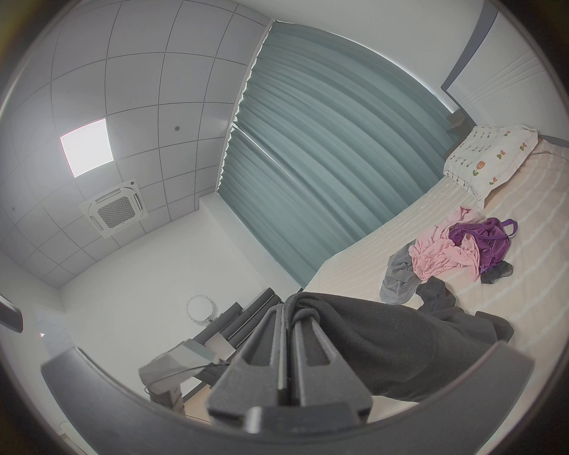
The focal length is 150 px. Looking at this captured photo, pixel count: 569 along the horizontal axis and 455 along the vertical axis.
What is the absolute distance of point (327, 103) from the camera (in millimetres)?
1285

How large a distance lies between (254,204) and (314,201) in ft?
3.975

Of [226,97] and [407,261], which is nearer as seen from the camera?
[407,261]

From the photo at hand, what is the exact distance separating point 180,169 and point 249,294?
257.0cm

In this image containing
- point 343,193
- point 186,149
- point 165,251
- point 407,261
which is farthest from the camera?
point 165,251

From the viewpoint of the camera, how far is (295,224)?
237.5 cm

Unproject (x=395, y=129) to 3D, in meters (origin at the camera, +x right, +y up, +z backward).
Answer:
(1.016, 0.896, -1.058)

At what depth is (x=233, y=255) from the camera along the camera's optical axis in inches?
121.59

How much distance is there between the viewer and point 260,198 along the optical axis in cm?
257.7

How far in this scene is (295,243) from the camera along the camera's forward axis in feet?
8.441

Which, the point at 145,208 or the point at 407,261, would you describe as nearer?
the point at 407,261

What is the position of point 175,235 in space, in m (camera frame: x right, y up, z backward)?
(-2.281, -0.158, -2.803)

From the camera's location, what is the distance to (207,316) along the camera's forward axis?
231.8 centimetres

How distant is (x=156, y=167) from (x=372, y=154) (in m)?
2.777

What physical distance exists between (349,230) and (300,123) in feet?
4.682

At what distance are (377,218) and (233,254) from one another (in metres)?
2.652

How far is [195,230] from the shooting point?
9.988ft

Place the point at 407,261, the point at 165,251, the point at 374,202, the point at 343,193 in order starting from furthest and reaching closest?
1. the point at 165,251
2. the point at 343,193
3. the point at 374,202
4. the point at 407,261

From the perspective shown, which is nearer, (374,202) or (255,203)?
(374,202)

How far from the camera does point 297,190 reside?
2.057 m

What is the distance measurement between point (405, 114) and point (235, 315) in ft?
11.124

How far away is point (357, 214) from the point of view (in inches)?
66.66

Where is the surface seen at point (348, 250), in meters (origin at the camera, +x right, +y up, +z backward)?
(0.640, -0.230, -1.463)
